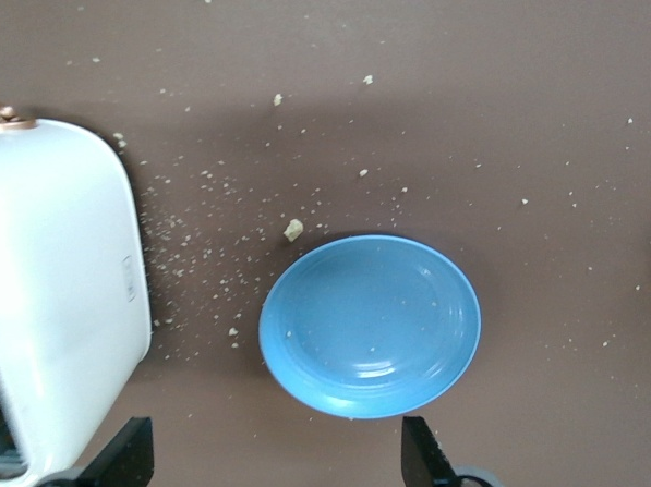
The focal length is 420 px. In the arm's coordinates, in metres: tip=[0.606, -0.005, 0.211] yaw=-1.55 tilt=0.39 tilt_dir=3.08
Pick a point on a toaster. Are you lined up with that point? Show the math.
Toaster: pixel (40, 295)
Spot straight below the gripper: (299, 221)
Gap right in the image ~ -0.138 m
Gap up in the image ~ 0.013 m (measured in the arm's xy plane; from this camera angle, the point appears below the landing spot)
Image right, in the arm's axes = (cos(yaw), sin(yaw)) = (cos(-1.55), sin(-1.55)) = (0.021, -1.000)
Image up, in the arm's axes = (-sin(yaw), cos(yaw)) = (1.000, 0.021)
Move = gap right * image right + gap up * image up = -0.138 * (0.021, -1.000) + 0.013 * (1.000, 0.021) = (0.010, 0.138) m
Goal = tip + move = (0.606, -0.005) + (0.010, 0.138) = (0.616, 0.133) m
Distance to move = sqrt(0.010**2 + 0.138**2) = 0.138 m
Lined up (within 0.02 m)? 0.138 >= 0.02, so no
